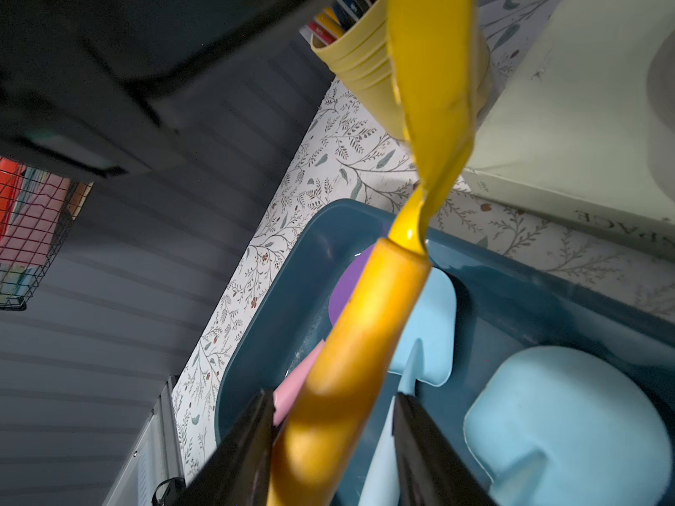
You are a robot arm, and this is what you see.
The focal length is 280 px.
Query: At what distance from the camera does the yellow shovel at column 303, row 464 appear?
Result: 7.4 centimeters.
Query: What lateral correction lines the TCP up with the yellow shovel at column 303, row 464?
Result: 0.9 centimeters left.
